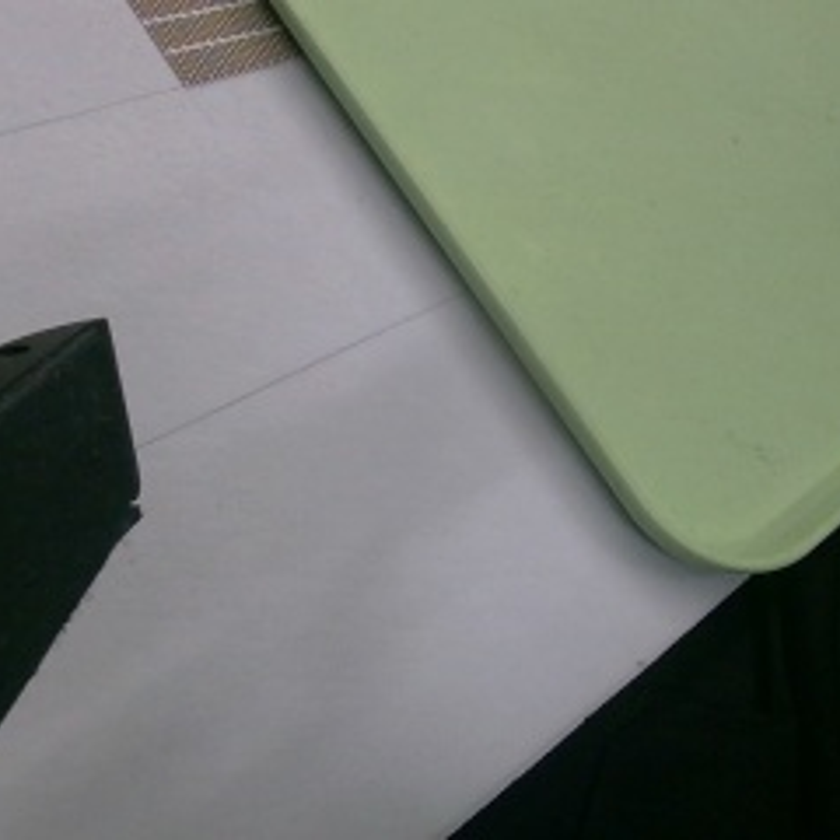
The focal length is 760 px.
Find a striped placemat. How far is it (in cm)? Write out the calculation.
Position in the image: (222, 40)
Edges: (155, 42), (292, 42)
Size in pixels = 292 - 155 = 137 px
Real size ≈ 4.0 cm
Depth = focal length × real size / size in pixels = 760 × 4.0 / 137 = 22.2 cm
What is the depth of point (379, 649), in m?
0.166
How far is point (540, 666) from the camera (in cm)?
17.5
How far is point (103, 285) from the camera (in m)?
0.182
